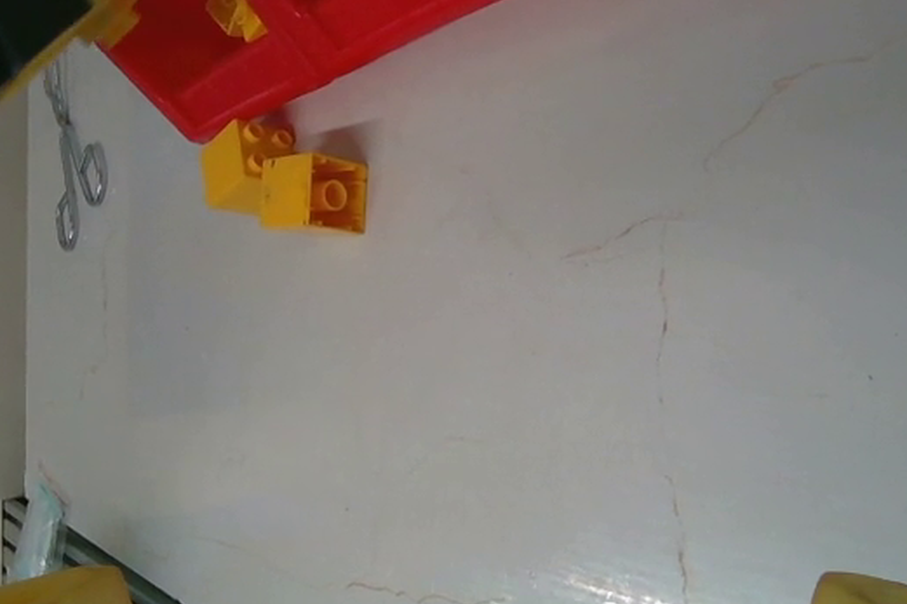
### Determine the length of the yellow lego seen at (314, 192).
4.6 centimetres

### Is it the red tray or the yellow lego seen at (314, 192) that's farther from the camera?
the yellow lego

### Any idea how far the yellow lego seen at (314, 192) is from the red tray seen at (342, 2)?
7.9 centimetres

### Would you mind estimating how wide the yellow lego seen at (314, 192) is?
3.2 centimetres

